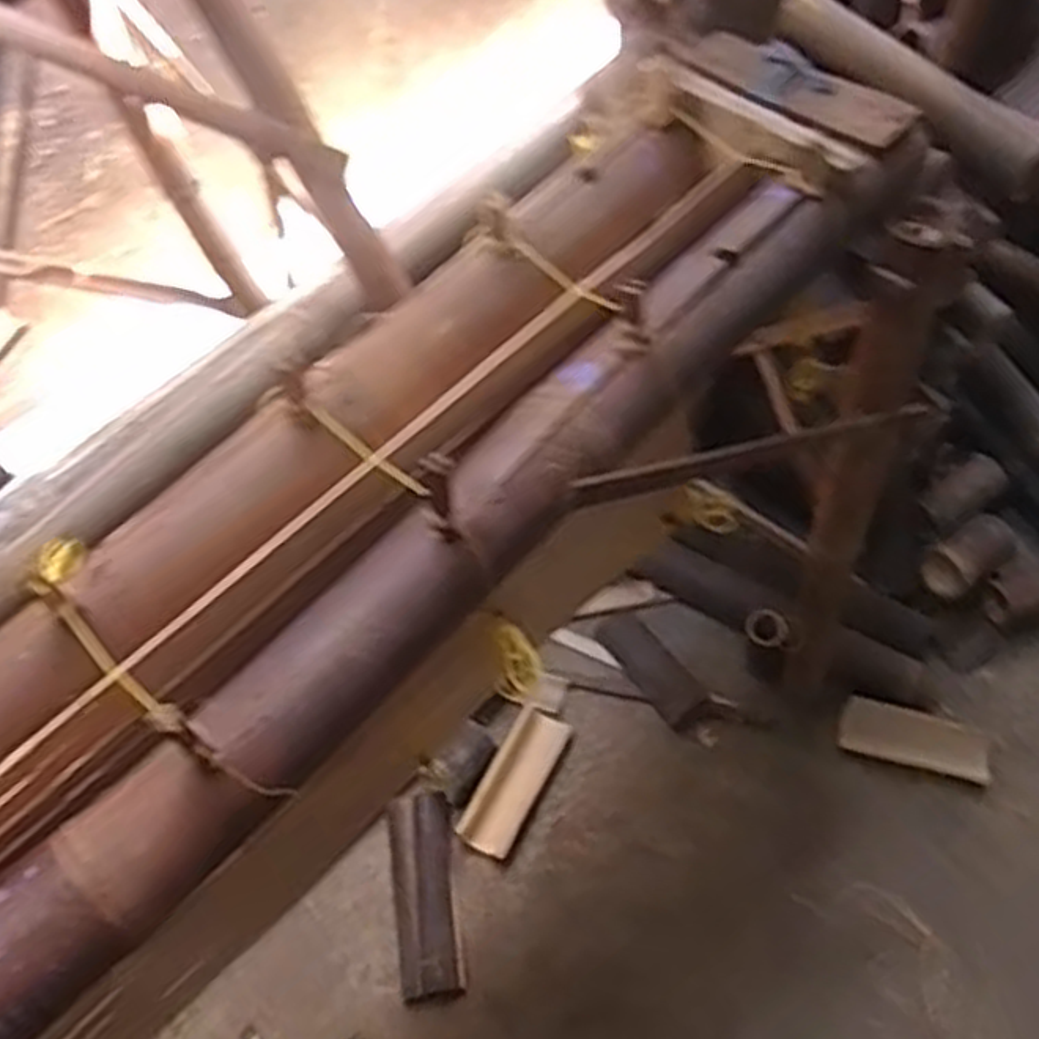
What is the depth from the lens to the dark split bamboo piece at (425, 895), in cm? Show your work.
Opposite edges: (416, 787), (433, 1000)
True size across the line of sight ≈ 28.9 cm
Size in pixels = √((433 - 416)² + (1000 - 787)²) = 214 px
Focal length ≈ 1060 px
Depth = focal length × true size / size in pixels = 1060 × 28.9 / 214 = 143.1 cm
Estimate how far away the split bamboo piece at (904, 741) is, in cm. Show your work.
Opposite edges: (839, 720), (988, 759)
True size across the line of sight ≈ 22.4 cm
Size in pixels = √((988 - 839)² + (759 - 720)²) = 154 px
Depth = focal length × true size / size in pixels = 1060 × 22.4 / 154 = 154.2 cm
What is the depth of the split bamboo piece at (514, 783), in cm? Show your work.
Opposite edges: (552, 715), (478, 854)
True size across the line of sight ≈ 22.3 cm
Size in pixels = √((552 - 478)² + (854 - 715)²) = 157 px
Depth = focal length × true size / size in pixels = 1060 × 22.3 / 157 = 150.6 cm
